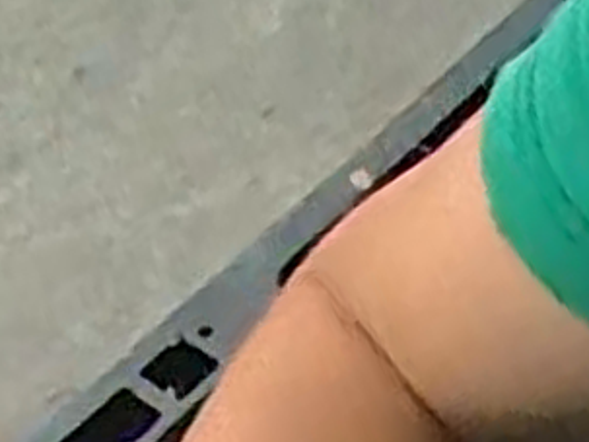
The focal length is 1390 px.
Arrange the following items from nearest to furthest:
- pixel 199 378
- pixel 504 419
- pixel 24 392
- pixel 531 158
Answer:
pixel 531 158 → pixel 504 419 → pixel 199 378 → pixel 24 392

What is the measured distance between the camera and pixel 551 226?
11.13 inches

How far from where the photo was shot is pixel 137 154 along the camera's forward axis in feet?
3.113

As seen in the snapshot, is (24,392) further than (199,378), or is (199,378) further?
(24,392)

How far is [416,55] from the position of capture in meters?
1.092

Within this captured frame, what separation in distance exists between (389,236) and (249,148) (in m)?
0.621

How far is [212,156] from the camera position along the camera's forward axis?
0.954 m

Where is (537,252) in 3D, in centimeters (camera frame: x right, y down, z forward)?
(5.0, 0.6, 28.8)

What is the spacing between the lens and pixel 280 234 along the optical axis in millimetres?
758

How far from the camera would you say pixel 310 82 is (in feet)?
3.194

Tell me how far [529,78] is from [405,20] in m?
0.782

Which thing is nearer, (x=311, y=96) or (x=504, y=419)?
(x=504, y=419)

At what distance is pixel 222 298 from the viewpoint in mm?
741

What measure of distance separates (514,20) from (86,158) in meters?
0.336

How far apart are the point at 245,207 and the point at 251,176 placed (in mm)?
25

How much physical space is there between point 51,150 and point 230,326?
1.281 feet

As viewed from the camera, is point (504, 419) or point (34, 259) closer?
point (504, 419)

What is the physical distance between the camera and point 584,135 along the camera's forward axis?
0.275 metres

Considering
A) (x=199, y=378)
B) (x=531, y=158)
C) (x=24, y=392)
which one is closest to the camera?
(x=531, y=158)

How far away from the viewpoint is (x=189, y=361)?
744 mm

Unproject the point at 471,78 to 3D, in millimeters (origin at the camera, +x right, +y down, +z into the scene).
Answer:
(104, -84, 829)

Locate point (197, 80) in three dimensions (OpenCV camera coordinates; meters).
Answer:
(-0.066, -0.095, 0.945)

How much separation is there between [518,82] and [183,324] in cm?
45.4
